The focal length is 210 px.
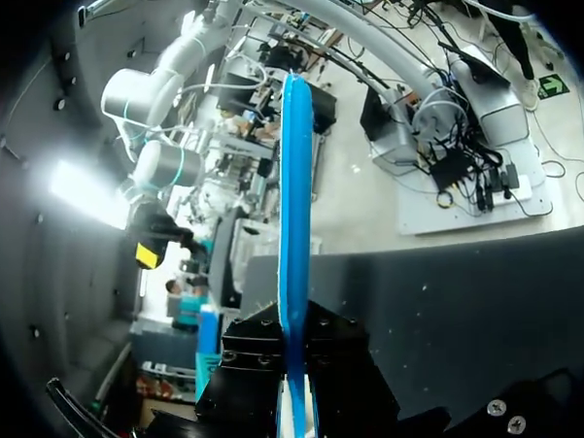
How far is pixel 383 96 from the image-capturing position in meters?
0.565

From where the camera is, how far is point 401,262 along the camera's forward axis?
20.8cm

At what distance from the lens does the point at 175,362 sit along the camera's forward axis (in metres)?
1.326

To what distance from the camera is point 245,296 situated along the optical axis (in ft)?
2.294

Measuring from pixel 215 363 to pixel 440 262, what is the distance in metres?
0.720

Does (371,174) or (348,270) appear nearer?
(348,270)

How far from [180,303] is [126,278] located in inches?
140.60

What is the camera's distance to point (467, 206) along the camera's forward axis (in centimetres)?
60.5

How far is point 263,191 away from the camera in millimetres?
3243

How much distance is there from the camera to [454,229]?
686 millimetres

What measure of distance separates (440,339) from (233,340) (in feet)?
0.621

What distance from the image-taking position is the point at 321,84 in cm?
248.5

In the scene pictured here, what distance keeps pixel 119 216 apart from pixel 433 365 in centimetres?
358.0

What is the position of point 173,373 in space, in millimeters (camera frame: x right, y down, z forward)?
(-2278, 2883, 2565)

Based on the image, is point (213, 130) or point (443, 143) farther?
point (213, 130)

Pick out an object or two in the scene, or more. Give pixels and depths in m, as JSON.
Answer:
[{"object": "insole", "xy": [294, 213], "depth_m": 0.071}]

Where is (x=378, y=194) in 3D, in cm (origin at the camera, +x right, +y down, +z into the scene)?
(53.3, -15.4, 118.6)
